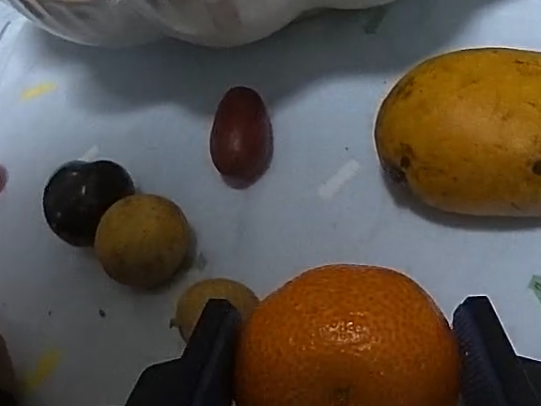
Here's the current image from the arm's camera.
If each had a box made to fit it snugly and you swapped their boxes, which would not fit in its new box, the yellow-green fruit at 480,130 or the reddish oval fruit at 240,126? the yellow-green fruit
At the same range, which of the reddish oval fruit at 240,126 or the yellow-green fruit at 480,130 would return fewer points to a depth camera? the reddish oval fruit
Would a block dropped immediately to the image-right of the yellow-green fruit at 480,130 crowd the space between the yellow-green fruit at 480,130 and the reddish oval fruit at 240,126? no
